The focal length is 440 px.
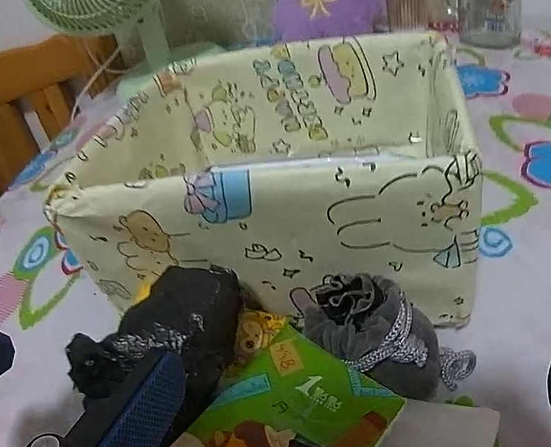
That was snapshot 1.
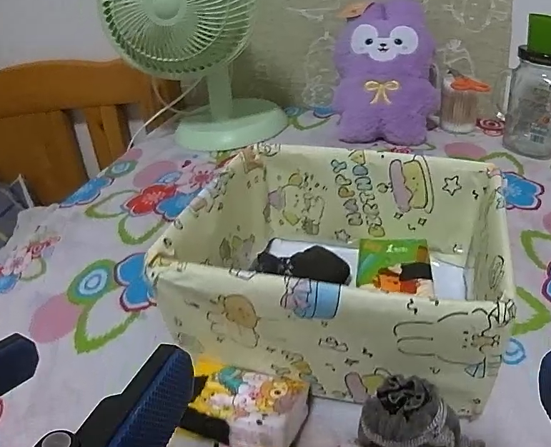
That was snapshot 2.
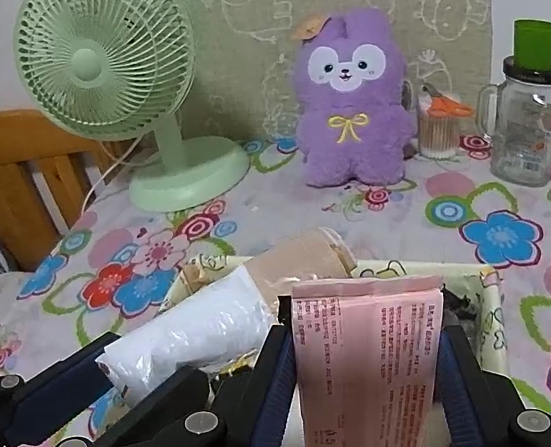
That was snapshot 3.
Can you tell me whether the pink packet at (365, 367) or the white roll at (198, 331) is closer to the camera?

the pink packet

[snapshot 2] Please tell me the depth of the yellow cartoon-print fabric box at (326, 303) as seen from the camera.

about 200mm

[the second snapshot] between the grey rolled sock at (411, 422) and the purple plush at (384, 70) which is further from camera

the purple plush

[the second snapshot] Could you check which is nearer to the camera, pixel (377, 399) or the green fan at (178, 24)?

pixel (377, 399)

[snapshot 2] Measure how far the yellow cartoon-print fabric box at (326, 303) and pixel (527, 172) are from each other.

about 393mm

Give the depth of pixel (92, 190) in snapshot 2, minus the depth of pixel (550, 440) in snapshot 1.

406mm

